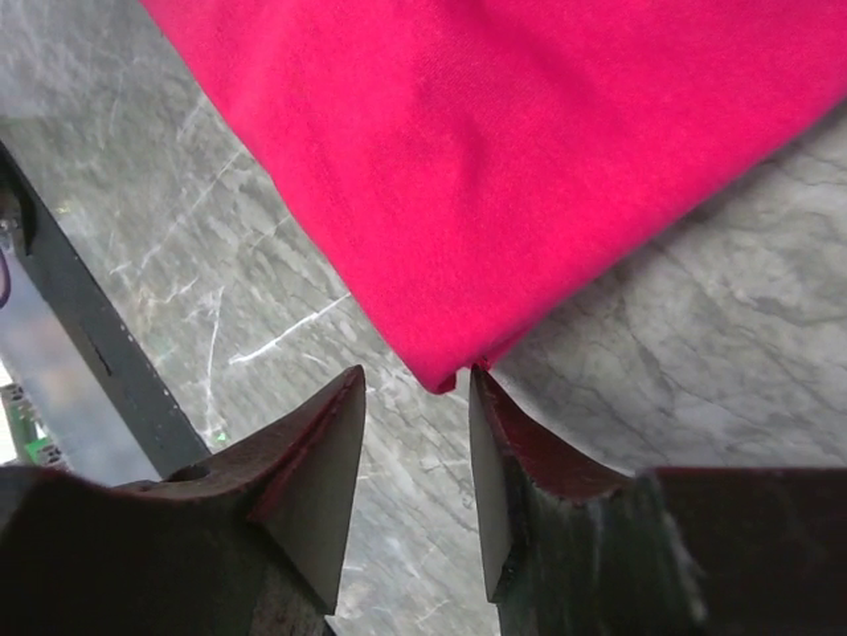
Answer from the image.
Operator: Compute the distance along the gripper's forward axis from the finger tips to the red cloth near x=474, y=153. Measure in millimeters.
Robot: about 24 millimetres
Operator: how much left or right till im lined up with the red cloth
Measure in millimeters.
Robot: right: 14 millimetres
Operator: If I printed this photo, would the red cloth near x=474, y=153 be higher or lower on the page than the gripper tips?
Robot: higher
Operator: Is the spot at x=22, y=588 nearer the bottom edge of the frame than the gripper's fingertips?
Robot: yes
